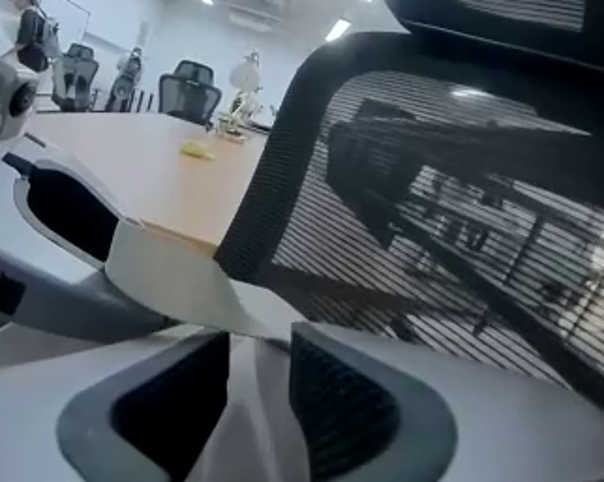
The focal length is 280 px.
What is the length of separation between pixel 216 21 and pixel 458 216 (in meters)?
6.237

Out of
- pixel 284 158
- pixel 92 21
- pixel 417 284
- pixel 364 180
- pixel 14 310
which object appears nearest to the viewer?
pixel 14 310

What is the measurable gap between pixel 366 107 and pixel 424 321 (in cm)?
18.2

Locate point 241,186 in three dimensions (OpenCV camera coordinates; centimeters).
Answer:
(-12.5, -11.1, 56.7)

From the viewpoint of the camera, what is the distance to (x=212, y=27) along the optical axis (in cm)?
441.6

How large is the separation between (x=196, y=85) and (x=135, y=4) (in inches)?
162.06

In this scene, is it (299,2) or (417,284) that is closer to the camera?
(417,284)

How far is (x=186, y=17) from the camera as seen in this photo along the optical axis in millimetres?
4326

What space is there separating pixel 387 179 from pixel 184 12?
6.570 meters

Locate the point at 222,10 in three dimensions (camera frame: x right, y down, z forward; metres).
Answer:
(-1.459, -4.545, 4.310)

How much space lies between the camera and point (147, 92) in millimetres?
4809

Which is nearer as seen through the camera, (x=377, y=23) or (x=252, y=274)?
(x=252, y=274)

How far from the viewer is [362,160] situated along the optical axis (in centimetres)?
24.0

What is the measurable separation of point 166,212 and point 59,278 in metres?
0.267

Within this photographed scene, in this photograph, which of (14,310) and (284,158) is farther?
(284,158)

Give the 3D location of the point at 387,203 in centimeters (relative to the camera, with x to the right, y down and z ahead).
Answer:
(6.9, -2.9, 22.8)

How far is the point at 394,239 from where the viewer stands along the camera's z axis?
22.3 centimetres

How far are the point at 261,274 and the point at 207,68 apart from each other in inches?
88.93

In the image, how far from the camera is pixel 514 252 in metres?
0.169

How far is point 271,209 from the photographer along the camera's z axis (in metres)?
0.276

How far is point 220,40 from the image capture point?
450.2 centimetres

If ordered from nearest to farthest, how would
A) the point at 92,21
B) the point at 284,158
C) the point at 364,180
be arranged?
1. the point at 364,180
2. the point at 284,158
3. the point at 92,21

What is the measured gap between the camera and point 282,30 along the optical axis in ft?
14.642
